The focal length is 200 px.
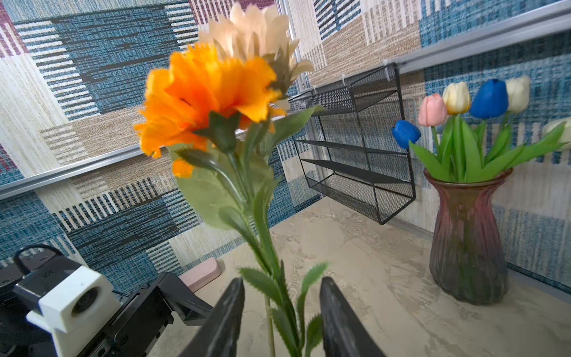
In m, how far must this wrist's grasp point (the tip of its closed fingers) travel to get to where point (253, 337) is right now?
0.401

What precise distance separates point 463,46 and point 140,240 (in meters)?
0.887

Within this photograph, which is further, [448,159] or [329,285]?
[448,159]

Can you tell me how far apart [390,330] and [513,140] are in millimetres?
360

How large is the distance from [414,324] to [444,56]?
1.371 ft

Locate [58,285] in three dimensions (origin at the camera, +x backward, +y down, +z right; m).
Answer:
(-0.150, 0.076, -0.167)

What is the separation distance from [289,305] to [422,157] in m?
0.305

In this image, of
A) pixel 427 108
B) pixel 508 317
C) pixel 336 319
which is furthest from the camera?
pixel 508 317

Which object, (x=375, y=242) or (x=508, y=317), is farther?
(x=375, y=242)

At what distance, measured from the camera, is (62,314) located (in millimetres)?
141

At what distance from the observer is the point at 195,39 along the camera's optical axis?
1.986 feet

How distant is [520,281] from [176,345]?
2.199 ft

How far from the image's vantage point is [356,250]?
0.522 metres

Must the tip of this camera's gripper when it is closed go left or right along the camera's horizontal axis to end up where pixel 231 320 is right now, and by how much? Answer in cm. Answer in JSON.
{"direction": "left", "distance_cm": 1.7}

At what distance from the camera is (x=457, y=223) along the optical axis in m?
0.321

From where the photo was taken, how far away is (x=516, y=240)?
0.370 meters

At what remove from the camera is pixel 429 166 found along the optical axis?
30.8 centimetres

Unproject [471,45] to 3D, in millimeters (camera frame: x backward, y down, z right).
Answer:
(-295, -180, 279)

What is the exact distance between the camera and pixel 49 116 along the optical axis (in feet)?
1.661

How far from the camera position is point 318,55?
0.634m

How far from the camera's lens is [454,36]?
34.0 centimetres

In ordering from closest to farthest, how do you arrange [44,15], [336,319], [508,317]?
[336,319] → [508,317] → [44,15]

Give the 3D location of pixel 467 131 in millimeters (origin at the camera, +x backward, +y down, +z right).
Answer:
(-274, -56, 253)

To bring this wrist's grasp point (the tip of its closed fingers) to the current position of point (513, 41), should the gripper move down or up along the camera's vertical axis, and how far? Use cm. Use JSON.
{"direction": "up", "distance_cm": 21.1}

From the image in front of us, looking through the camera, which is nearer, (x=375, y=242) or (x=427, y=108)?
(x=427, y=108)

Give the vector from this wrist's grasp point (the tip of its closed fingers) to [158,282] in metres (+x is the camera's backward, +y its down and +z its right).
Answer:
(-0.136, 0.064, -0.141)

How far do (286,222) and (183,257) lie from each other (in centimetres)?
37.9
